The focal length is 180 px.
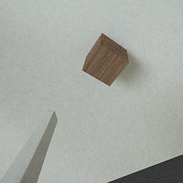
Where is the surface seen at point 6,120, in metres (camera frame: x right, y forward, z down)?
(-0.150, 0.346, 0.052)

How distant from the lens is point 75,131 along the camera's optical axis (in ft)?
1.146

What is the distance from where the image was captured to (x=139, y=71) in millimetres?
260

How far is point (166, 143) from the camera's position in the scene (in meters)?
0.347

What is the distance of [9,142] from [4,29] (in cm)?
23.4

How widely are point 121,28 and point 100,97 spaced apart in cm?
11.6

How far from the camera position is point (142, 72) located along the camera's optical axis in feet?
0.853

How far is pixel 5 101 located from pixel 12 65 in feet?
0.242

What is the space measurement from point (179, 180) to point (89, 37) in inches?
74.69

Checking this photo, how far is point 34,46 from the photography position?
0.840ft

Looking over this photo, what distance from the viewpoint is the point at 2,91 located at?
0.308 m

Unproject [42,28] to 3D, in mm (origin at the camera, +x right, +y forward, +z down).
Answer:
(-62, 241, -81)

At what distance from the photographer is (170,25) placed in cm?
21.7

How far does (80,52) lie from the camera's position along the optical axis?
0.253 metres

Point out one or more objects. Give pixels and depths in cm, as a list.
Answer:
- block (106, 60): 21.1 cm
